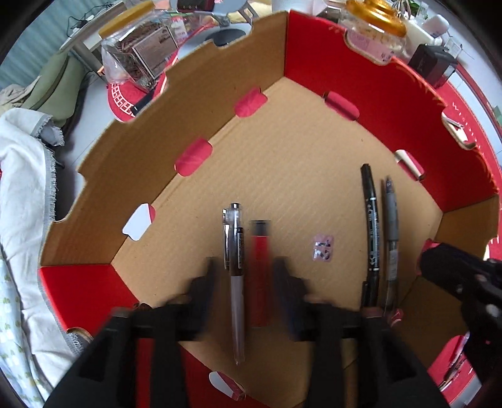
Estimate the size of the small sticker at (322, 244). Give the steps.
True size: about 2.1 cm
Opposite edges: (321, 261), (324, 234)
Size in pixels = sqrt((324 - 321)^2 + (261 - 234)^2) = 27 px
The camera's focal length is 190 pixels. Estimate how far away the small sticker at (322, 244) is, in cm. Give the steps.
Depth = focal length * true size / size in pixels = 190 * 2.1 / 27 = 14.8 cm
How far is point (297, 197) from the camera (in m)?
0.15
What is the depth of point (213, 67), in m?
0.11
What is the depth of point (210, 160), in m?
0.16
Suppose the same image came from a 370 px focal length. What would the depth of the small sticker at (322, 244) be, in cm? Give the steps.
Depth = focal length * true size / size in pixels = 370 * 2.1 / 27 = 28.8 cm
